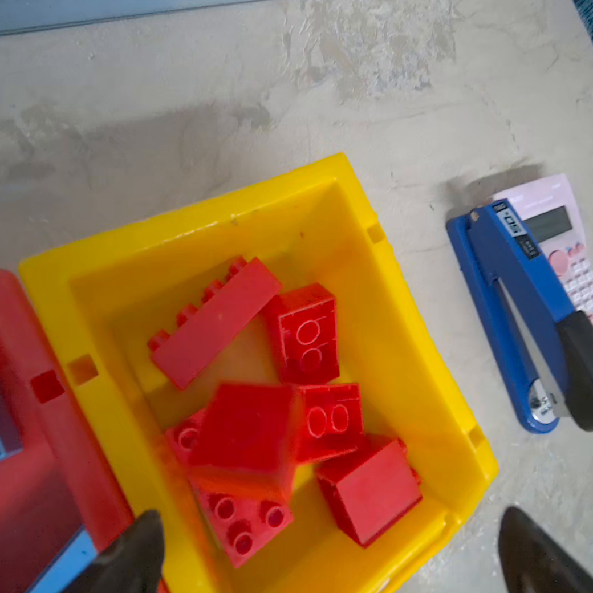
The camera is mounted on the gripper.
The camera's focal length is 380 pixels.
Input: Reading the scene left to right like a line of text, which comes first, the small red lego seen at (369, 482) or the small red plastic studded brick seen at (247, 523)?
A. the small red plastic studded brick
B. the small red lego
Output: A
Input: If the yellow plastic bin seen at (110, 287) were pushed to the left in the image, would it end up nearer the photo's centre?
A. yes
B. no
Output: B
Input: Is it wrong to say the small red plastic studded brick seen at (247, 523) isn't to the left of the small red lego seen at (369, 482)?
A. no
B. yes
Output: B
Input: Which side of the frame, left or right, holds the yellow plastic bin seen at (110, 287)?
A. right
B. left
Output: B
